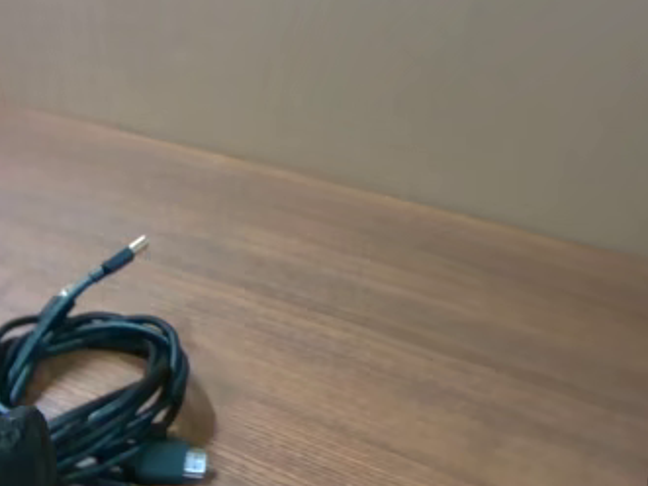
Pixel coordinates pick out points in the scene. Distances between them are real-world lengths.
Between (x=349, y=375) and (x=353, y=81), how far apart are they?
13.06 inches

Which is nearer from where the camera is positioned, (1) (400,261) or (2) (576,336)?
(2) (576,336)

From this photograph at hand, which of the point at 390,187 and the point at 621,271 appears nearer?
the point at 621,271

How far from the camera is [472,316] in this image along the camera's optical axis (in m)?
0.473

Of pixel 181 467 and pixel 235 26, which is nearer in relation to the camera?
pixel 181 467

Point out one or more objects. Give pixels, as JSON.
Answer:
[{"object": "silvery-tipped plug", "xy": [132, 255]}, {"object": "cables", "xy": [89, 387]}]

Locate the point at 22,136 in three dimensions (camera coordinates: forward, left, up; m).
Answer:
(0.712, 0.330, 0.118)

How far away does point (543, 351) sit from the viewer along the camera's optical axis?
0.440 m

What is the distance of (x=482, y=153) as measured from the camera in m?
0.605

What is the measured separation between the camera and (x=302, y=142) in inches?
26.69

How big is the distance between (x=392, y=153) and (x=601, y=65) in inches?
8.45

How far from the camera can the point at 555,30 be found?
1.752 ft

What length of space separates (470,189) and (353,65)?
0.169 meters

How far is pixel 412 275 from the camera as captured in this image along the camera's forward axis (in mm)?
519

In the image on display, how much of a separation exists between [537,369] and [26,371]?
31.3 cm

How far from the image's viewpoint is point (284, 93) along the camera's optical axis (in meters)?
0.663

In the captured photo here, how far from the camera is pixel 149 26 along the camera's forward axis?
0.694 metres

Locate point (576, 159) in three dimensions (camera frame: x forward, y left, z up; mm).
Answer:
(572, -235, 77)
